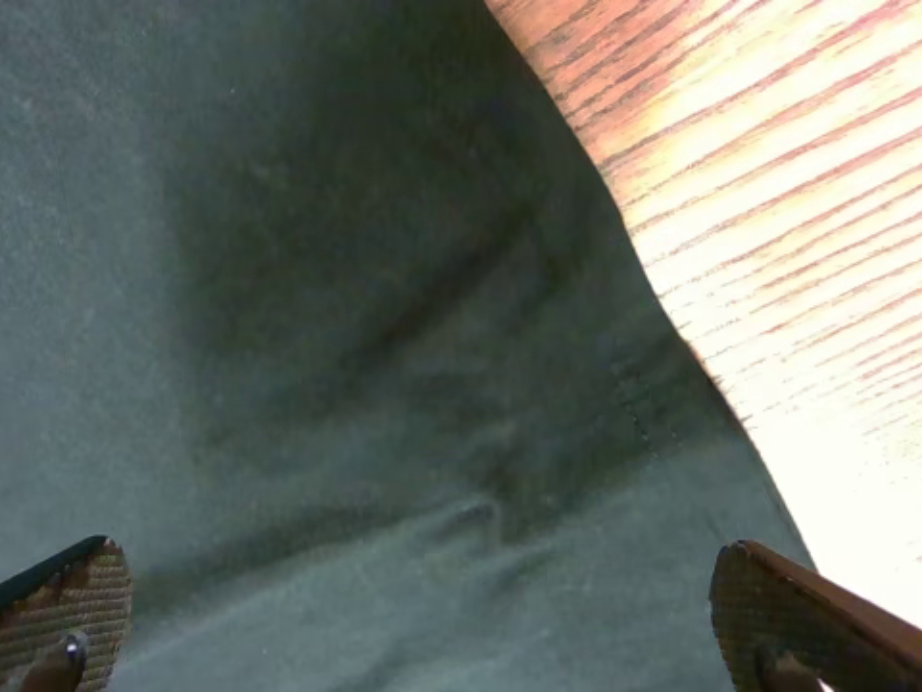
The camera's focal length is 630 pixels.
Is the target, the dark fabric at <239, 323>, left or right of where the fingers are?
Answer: left
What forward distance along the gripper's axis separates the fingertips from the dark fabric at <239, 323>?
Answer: 7.0 centimetres
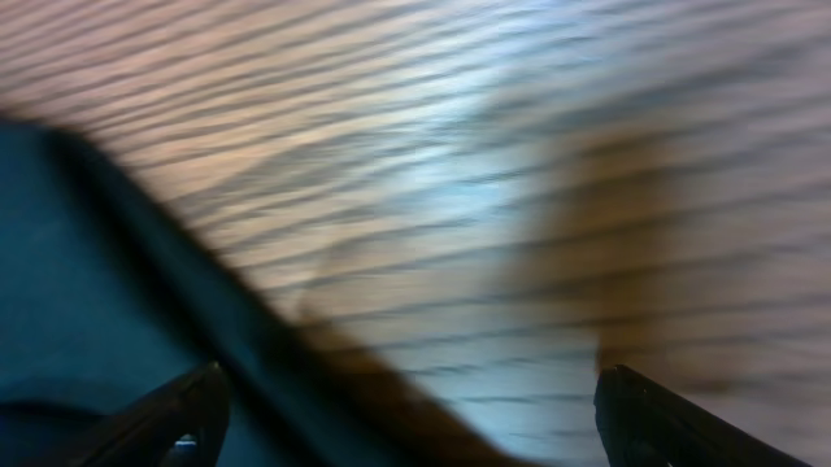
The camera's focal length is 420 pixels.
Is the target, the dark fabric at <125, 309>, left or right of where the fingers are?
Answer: left
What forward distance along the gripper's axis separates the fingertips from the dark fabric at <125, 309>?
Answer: 4.2 centimetres
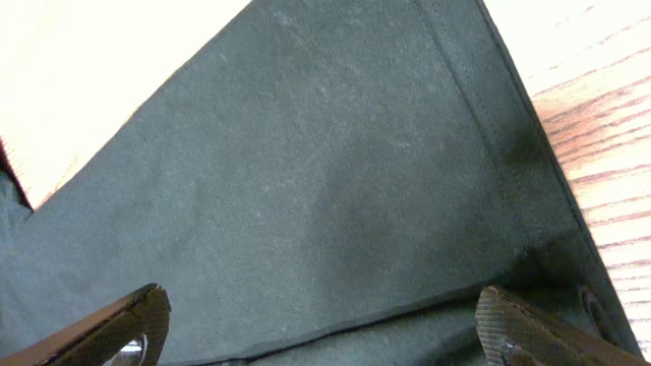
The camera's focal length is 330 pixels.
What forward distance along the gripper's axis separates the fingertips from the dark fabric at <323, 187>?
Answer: 8.3 centimetres
